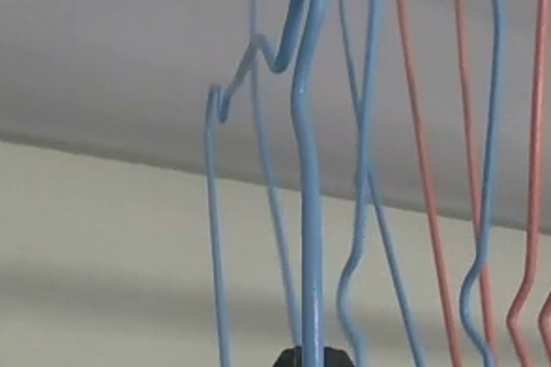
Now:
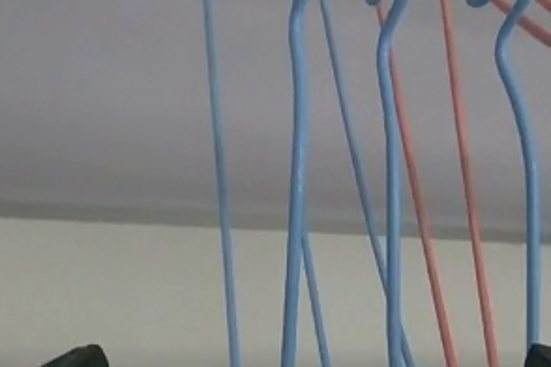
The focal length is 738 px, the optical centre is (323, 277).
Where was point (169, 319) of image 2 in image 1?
[162, 249]
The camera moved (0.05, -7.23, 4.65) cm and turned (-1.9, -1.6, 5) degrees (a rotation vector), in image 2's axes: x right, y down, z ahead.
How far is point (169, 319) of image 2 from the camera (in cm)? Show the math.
In image 1: (162, 249)
Lens distortion: small
With the camera's turn undone = (162, 249) rotated by (1.9, 1.6, -5) degrees = (180, 238)
Shift in y = 238 - 319 = -81 px
Pixels from centre = 238 - 277 = -39 px
Depth = (focal length * move down - pixels from centre * move ahead) / shift = (738 * (-7.23) - (-39) * 4.65) / (-81) = (-5335.74 - (-181.35)) / (-81) = -5154.39 / (-81) = 63.6 cm
